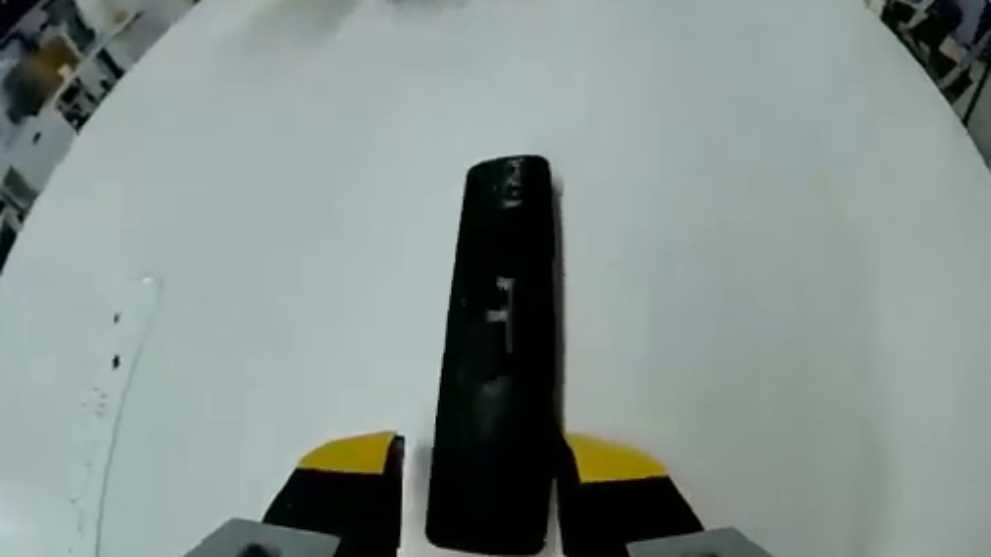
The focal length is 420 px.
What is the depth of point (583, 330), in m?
0.16
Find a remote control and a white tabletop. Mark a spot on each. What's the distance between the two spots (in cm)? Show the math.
Remote control: at (495, 352), depth ≈ 13.9 cm
White tabletop: at (760, 216), depth ≈ 17.3 cm
Offset across the image ≈ 14.0 cm
Depth offset = 17.3 − 13.9 = 3.4 cm
Distance = √(offset across the image² + depth offset²) = √(14.0² + 3.4²) = 14.4 cm
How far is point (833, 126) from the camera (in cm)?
19.4
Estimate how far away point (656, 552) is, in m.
0.05
